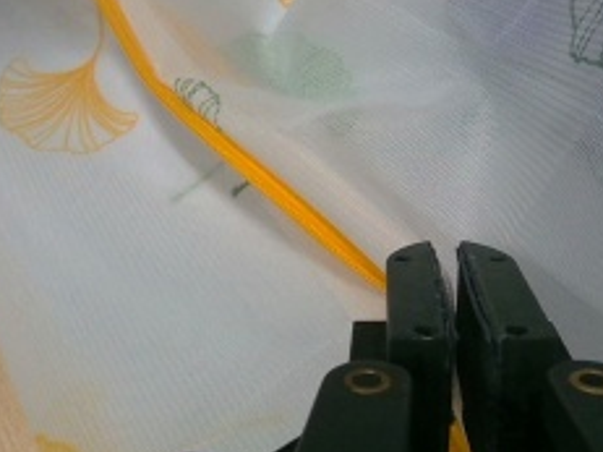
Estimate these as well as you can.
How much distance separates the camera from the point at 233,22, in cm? about 18.2 cm
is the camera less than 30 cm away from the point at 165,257 yes
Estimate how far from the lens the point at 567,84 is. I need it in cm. about 10.9 cm
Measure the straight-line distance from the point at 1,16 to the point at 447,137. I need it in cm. about 15.1 cm
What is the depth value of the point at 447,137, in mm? about 132 mm
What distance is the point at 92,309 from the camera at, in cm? about 15.2 cm
